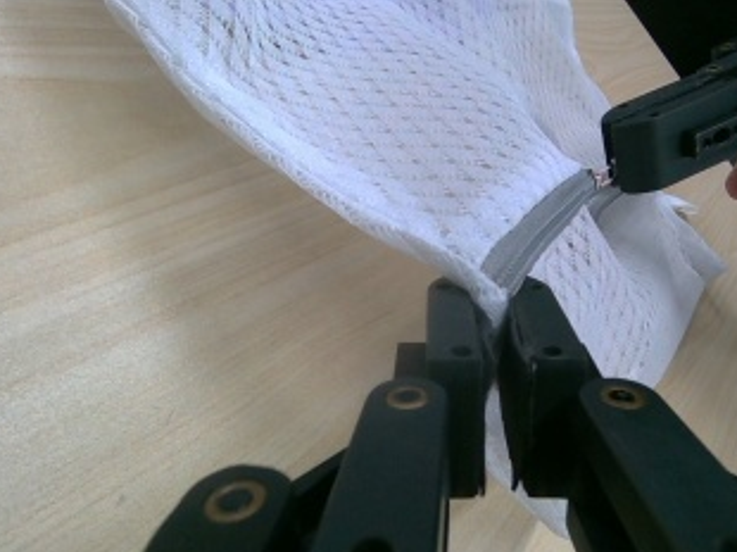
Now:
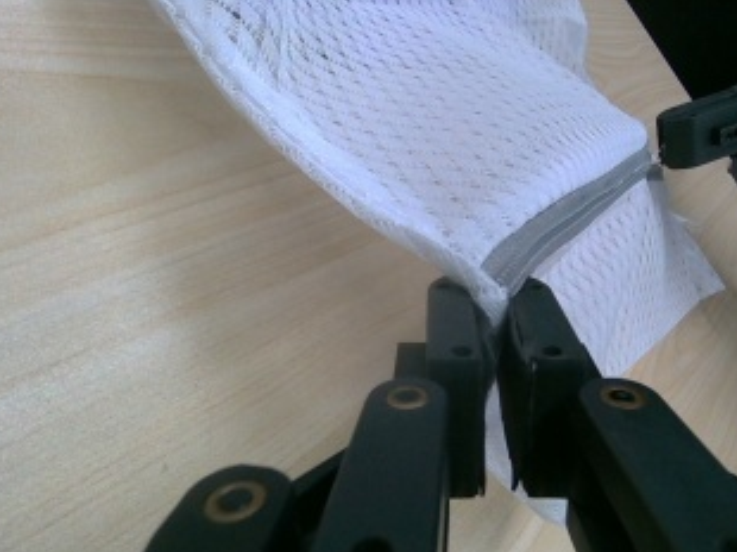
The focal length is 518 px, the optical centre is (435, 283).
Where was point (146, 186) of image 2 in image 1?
[100, 195]
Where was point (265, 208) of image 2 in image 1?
[234, 212]
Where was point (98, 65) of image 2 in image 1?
[42, 66]
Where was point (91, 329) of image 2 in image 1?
[40, 353]
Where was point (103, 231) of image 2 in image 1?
[52, 245]
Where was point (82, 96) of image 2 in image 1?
[24, 100]
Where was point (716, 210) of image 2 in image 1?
[714, 193]
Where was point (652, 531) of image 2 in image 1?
on the gripper
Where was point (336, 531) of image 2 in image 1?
on the gripper
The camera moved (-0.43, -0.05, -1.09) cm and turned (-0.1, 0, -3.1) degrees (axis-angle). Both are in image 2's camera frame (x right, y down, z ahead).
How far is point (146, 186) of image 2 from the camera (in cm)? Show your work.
Same point in image 1: (100, 195)
Lens distortion: small
Without the rotation = (100, 195) rotated by (0.1, 0, 3.1) degrees = (105, 176)
Shift in x = 105 - 146 = -41 px
Pixels from centre = 105 - 435 = -330 px
Depth = (focal length * move right - pixels from centre * move ahead) / shift = (518 * (-0.43) - (-330) * (-1.09)) / (-41) = (-222.74 - 359.7) / (-41) = -582.44 / (-41) = 14.2 cm
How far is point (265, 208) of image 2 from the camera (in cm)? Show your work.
Same point in image 1: (234, 212)
Lens distortion: small
Without the rotation = (234, 212) rotated by (0.1, 0, 3.1) degrees = (238, 200)
Shift in x = 238 - 265 = -27 px
Pixels from centre = 238 - 435 = -197 px
Depth = (focal length * move right - pixels from centre * move ahead) / shift = (518 * (-0.43) - (-197) * (-1.09)) / (-27) = (-222.74 - 214.73) / (-27) = -437.47 / (-27) = 16.2 cm
